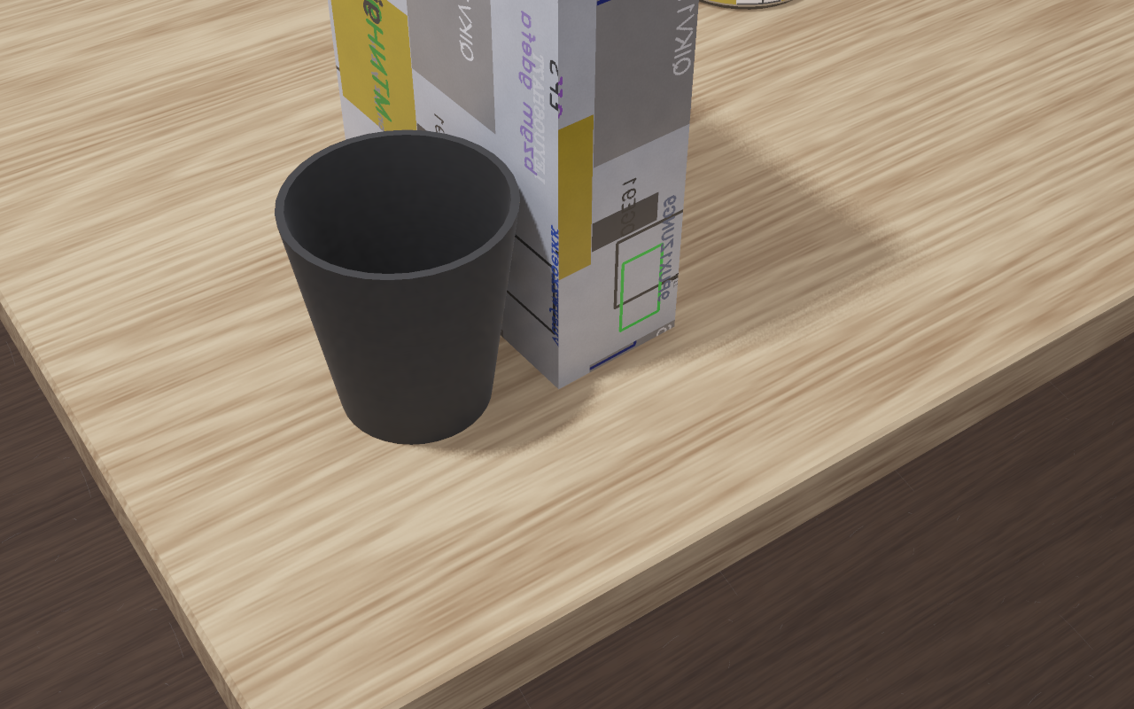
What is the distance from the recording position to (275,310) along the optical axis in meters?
0.564

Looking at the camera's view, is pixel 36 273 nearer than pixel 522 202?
No

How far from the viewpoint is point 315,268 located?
44.9cm

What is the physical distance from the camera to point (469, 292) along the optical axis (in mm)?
459

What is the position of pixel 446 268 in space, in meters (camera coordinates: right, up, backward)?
(-0.038, 0.027, -0.446)

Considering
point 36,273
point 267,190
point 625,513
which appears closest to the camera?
point 625,513

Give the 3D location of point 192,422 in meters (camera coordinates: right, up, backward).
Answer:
(-0.137, -0.025, -0.520)

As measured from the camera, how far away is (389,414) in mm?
498

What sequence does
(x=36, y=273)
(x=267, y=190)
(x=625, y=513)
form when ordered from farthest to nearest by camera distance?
(x=267, y=190) > (x=36, y=273) > (x=625, y=513)

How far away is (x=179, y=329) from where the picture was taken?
55.6 centimetres

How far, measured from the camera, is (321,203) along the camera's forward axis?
495mm

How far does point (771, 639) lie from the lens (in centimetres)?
148.0

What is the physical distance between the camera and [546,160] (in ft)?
1.525

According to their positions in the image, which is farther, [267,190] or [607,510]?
[267,190]

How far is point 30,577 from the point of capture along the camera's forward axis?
1536mm

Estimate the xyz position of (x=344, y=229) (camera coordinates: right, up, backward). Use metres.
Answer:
(-0.080, 0.045, -0.509)

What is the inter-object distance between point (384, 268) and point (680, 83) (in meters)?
0.132

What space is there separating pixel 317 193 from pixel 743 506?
0.184 m

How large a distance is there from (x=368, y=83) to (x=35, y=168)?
18.0cm

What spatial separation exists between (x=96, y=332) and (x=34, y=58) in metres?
0.214

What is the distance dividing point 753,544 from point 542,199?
0.477 ft

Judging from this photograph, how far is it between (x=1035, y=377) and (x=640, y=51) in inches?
8.87

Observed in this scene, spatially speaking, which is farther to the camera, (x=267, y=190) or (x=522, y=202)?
(x=267, y=190)
